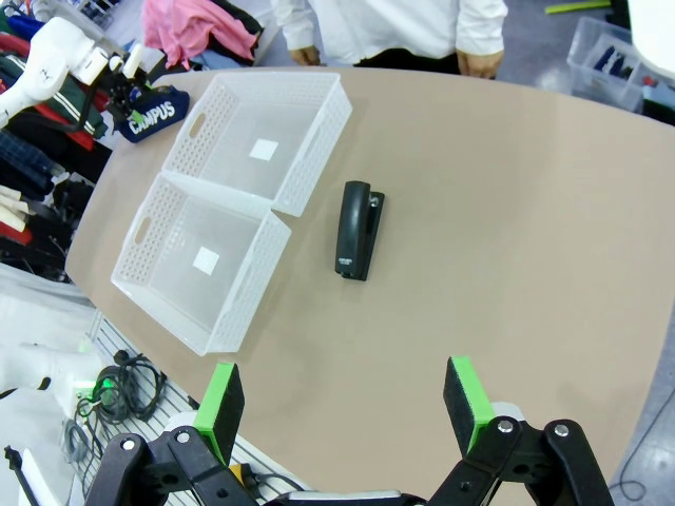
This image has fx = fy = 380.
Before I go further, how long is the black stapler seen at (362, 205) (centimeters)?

~11.3 centimeters

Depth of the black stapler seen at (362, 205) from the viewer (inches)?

~17.6 inches

